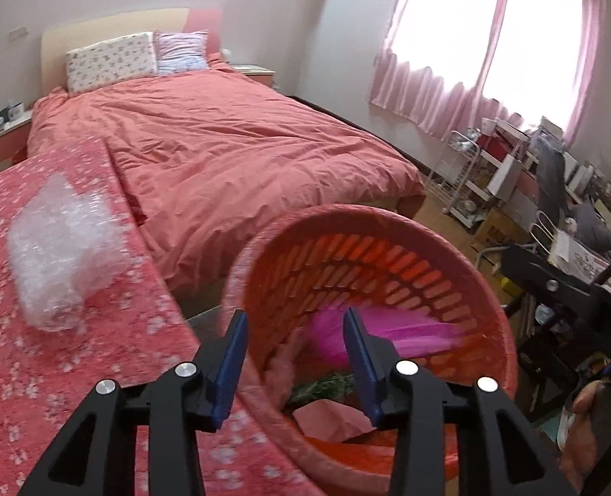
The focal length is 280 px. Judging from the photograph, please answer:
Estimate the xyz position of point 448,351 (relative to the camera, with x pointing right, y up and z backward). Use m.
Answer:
(0.174, -0.126, -0.291)

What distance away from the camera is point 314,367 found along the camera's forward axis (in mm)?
408

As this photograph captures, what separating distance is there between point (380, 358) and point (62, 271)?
0.180 metres

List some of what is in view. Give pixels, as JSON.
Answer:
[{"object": "red floral tablecloth", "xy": [49, 381]}]

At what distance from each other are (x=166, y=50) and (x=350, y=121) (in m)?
1.854

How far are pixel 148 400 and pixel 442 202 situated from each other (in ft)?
7.264

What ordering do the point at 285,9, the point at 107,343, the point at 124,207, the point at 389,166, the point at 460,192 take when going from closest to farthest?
1. the point at 107,343
2. the point at 124,207
3. the point at 389,166
4. the point at 460,192
5. the point at 285,9

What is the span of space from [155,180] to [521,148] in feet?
6.208

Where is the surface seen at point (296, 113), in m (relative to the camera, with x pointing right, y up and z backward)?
(-0.040, 0.652, -1.246)

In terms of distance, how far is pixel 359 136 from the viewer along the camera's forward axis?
1136 mm

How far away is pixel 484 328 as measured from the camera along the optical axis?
24.7 centimetres

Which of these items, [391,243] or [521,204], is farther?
[521,204]

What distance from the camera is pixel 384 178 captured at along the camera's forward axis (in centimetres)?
95.5

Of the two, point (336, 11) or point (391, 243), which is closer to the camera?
point (391, 243)

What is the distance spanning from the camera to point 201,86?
1384mm

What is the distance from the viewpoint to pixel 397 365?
0.076 metres

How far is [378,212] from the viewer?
0.298 m

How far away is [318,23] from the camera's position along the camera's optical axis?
2.274 m
